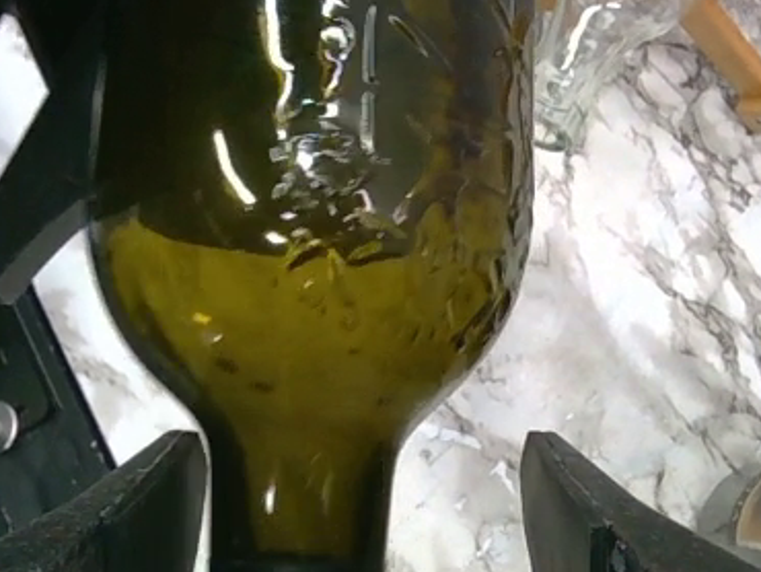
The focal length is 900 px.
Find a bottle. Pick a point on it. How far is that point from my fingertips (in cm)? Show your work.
Where the fingertips would meet: at (366, 448), depth: about 14.9 cm
Bottle: at (311, 231), depth: about 12.4 cm
Forward = object depth - fingertip depth = 12.4 - 14.9 = -2.5 cm
Right of the fingertips: about -0.7 cm
Down from the fingertips: about -3.3 cm
Straight-line distance = sqrt(forward^2 + right^2 + down^2) = sqrt((-2.5)^2 + (-0.7)^2 + (-3.3)^2) = 4.2 cm
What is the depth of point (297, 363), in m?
0.127
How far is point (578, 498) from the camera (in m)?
0.109
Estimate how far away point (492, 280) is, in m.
0.136
